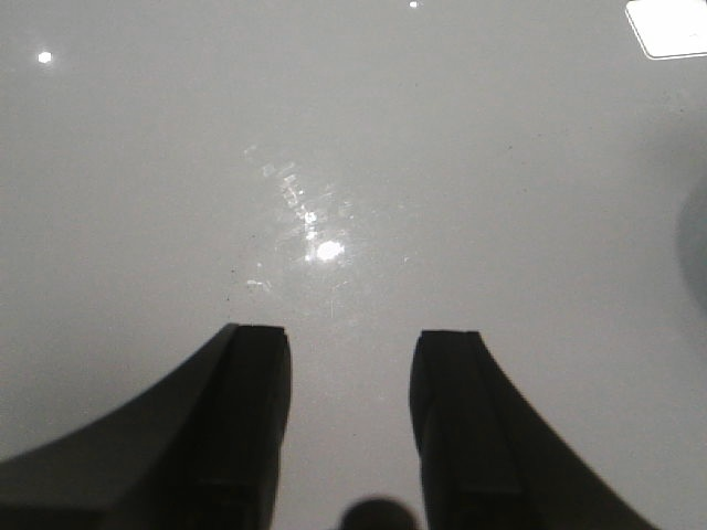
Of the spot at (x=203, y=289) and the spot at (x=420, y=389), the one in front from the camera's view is the spot at (x=420, y=389).
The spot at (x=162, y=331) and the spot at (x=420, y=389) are 277 mm apart.
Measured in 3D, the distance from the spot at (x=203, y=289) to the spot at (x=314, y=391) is 102 mm.
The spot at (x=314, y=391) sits 320 mm from the camera.
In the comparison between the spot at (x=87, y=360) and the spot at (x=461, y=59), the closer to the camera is the spot at (x=87, y=360).
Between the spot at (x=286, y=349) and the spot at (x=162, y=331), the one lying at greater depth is the spot at (x=162, y=331).
